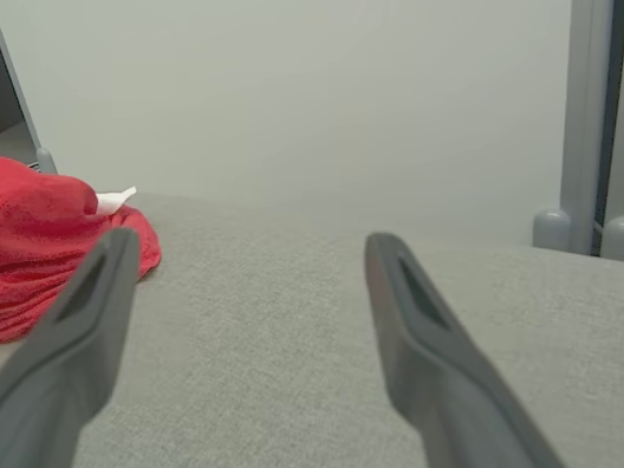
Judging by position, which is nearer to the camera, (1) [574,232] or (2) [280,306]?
(2) [280,306]

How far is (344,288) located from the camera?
1.205 ft

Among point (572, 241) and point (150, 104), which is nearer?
point (572, 241)

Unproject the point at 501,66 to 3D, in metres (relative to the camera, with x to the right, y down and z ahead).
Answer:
(0.198, -0.176, 0.621)

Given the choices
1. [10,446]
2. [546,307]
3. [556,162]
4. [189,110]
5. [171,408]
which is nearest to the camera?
[10,446]

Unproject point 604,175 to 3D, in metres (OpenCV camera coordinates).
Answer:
(0.311, -0.063, 0.643)

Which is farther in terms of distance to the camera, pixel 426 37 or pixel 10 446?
pixel 426 37

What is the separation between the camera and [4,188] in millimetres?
324

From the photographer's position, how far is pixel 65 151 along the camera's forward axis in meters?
1.125

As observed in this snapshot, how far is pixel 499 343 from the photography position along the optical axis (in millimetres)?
301

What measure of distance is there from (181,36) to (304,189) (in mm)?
288

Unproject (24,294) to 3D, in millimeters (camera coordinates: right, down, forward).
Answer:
(-176, 37, 340)

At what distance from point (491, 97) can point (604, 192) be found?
0.159 meters

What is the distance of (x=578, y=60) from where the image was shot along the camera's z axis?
58.5 centimetres

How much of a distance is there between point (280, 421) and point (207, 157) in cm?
69.7

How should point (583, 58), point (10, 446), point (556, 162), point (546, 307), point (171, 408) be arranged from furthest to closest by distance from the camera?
point (556, 162) > point (583, 58) > point (546, 307) > point (171, 408) > point (10, 446)

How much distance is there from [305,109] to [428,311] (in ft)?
2.308

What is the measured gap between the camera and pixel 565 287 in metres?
0.350

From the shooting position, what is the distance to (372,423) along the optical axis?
26.2 centimetres

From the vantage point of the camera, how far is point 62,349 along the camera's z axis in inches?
3.03

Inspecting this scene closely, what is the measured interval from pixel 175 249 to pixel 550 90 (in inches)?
16.41

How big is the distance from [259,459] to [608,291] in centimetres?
22.2

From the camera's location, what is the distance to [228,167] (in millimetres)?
900
